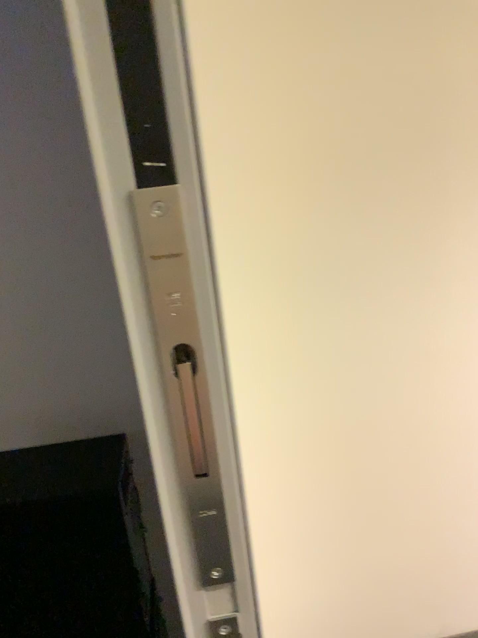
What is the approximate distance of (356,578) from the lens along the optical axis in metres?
1.57

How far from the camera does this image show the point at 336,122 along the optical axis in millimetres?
1123

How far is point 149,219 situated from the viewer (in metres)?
0.34

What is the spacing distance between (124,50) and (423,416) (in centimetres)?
130

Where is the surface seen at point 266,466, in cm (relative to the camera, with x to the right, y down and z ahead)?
(8, 41, 140)

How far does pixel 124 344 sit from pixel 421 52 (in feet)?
2.93

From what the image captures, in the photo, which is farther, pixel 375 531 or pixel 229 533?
pixel 375 531

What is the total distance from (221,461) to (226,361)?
83mm

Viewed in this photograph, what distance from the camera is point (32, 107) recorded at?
1041 millimetres

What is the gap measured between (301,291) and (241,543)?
86 cm

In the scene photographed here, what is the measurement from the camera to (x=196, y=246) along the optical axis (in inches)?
14.0

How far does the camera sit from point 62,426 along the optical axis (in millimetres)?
1271

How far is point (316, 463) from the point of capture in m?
1.41

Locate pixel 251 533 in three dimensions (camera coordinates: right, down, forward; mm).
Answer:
(36, 594, 1426)

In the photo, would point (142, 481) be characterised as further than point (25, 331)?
Yes

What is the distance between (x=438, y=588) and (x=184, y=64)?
177 centimetres

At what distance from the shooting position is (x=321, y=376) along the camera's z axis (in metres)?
1.33

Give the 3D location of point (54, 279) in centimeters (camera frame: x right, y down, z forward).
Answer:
(-40, -7, 116)

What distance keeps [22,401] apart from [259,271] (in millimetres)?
628

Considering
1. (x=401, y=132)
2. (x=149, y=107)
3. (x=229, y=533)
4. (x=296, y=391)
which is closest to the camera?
(x=149, y=107)

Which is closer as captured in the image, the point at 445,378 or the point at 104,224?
the point at 104,224

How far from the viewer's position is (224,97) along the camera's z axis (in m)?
1.10

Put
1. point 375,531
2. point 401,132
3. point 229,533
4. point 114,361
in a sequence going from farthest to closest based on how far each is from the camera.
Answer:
point 375,531 → point 114,361 → point 401,132 → point 229,533
